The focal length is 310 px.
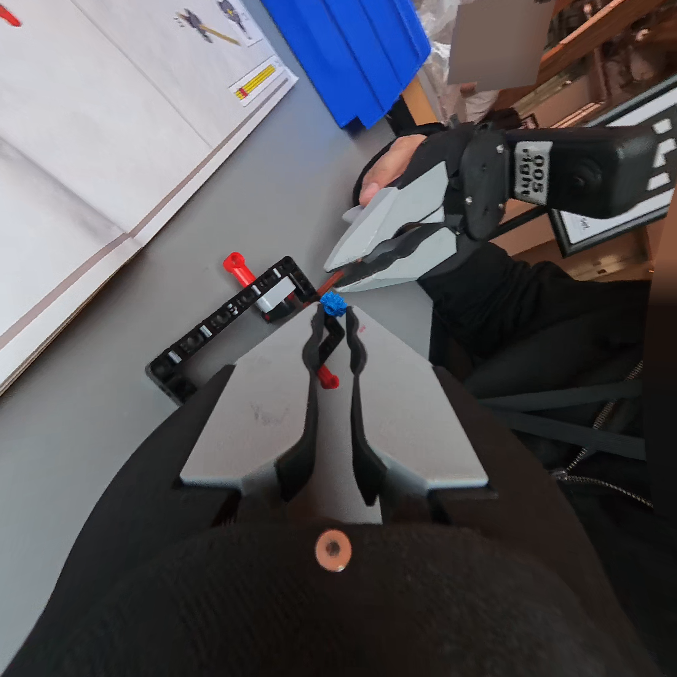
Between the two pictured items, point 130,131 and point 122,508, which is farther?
point 130,131

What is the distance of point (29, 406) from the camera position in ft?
0.296

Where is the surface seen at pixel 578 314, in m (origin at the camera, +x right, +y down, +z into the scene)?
(0.268, -0.027, 0.346)

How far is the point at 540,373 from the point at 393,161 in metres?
0.257

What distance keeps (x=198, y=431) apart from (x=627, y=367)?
1.202 ft

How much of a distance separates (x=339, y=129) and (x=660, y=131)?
68.5 cm

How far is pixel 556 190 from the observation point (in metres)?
0.196

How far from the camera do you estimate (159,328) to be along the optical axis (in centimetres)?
12.6

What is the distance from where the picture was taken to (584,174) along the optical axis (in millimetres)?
176

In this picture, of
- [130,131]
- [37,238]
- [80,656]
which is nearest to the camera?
[80,656]

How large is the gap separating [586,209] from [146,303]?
242mm

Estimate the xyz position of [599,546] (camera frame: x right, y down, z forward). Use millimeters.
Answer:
(186, 148, 222)

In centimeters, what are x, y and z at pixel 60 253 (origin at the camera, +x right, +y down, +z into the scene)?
(-8.9, -2.7, 9.6)

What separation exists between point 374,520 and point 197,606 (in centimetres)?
17.1

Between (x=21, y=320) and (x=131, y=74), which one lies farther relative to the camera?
(x=131, y=74)

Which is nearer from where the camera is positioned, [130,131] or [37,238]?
[37,238]

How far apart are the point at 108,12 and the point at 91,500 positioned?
0.219m

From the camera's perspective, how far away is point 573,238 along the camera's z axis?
0.704 metres

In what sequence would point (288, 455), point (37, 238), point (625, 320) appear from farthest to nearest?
point (625, 320) → point (37, 238) → point (288, 455)

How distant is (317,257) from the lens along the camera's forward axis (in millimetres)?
232

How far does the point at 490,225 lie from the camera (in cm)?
23.5

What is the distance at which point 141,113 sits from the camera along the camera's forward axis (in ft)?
0.477

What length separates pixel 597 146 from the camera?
16.4 centimetres
